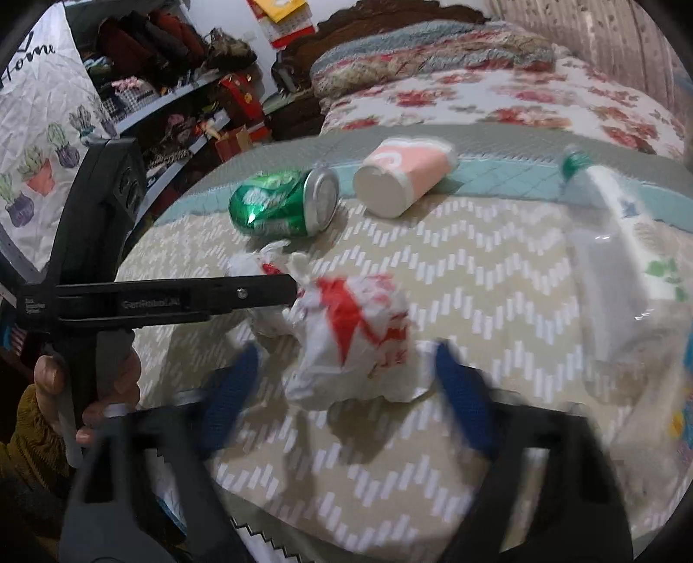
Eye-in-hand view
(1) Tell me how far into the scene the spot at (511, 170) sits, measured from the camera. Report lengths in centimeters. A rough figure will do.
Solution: roughly 23 cm
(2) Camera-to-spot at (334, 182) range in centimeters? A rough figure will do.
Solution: roughly 23 cm
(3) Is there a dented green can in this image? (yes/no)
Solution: yes
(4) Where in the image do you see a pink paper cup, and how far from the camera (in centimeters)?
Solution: (407, 178), 20 cm
